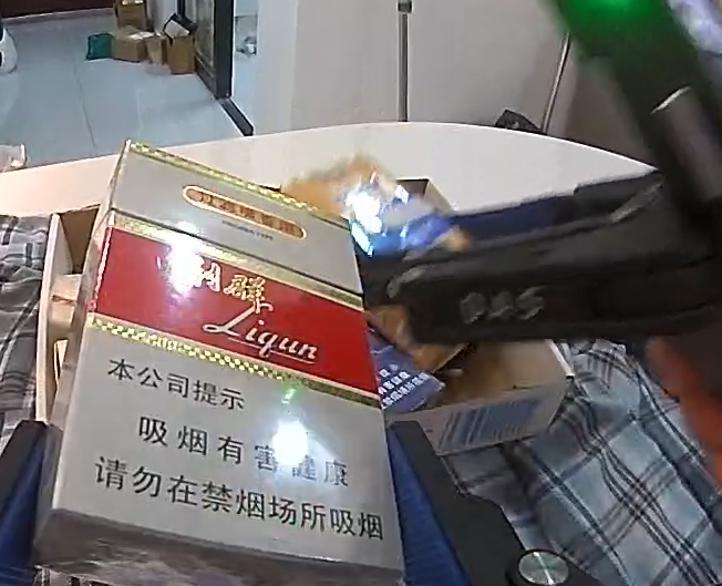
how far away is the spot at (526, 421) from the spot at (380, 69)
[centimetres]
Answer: 150.4 cm.
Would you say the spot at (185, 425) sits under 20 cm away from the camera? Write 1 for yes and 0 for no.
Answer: 1
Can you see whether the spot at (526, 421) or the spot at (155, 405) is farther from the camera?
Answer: The spot at (526, 421).
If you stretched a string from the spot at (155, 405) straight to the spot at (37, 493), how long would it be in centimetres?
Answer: 2.2 cm.
